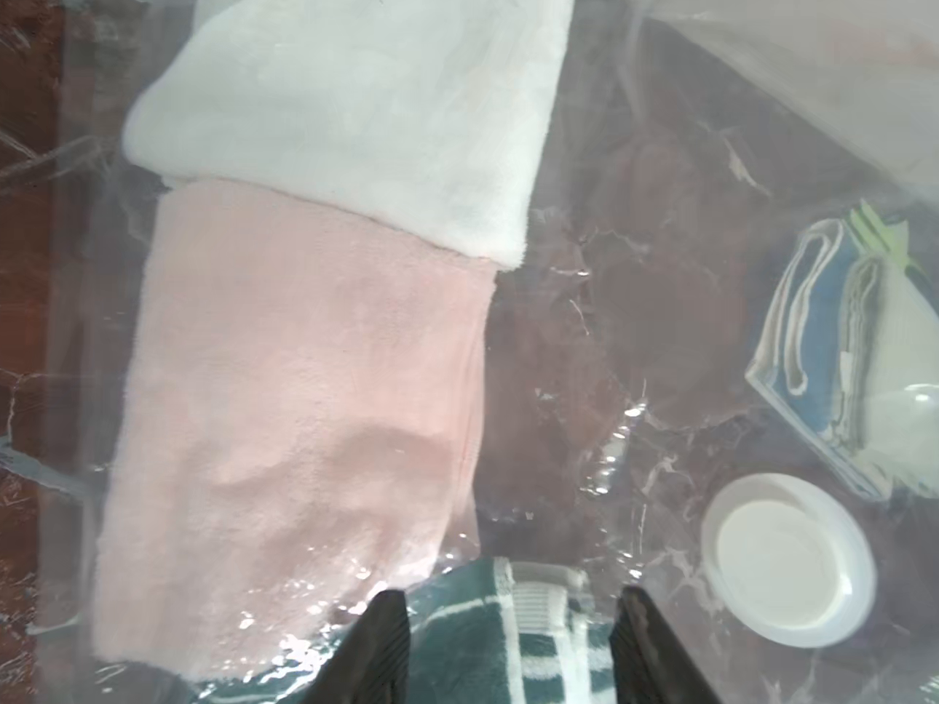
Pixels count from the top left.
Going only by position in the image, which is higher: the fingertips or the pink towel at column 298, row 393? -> The pink towel at column 298, row 393.
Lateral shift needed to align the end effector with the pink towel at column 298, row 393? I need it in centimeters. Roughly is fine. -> 8 cm to the left.
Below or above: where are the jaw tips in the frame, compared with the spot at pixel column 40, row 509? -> Below.
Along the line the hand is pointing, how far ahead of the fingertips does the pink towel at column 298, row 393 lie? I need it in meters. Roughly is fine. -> 0.10 m.
